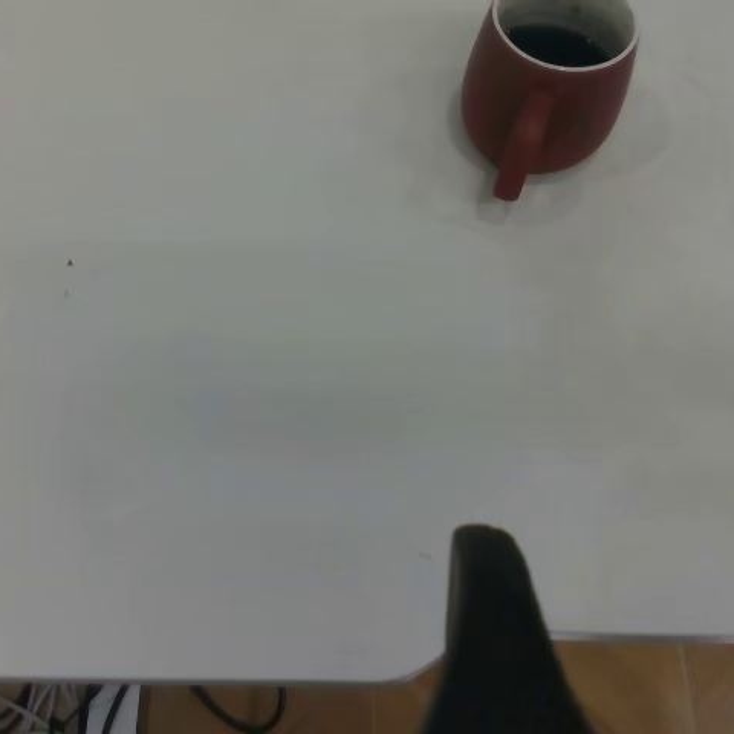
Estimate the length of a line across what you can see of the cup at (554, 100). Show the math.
Actual size: about 9.4 cm
Endpoints: (462, 100), (623, 100)
Size in the image = 623 - 462 = 161 px
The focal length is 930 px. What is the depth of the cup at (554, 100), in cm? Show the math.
Distance from the camera = focal length * actual size / size in the image = 930 * 9.4 / 161 = 54.3 cm
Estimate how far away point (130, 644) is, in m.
0.467
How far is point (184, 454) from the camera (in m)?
0.510
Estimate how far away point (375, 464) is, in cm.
50.7
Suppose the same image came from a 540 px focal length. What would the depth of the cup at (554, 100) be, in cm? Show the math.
Distance from the camera = focal length * actual size / size in the image = 540 * 9.4 / 161 = 31.5 cm
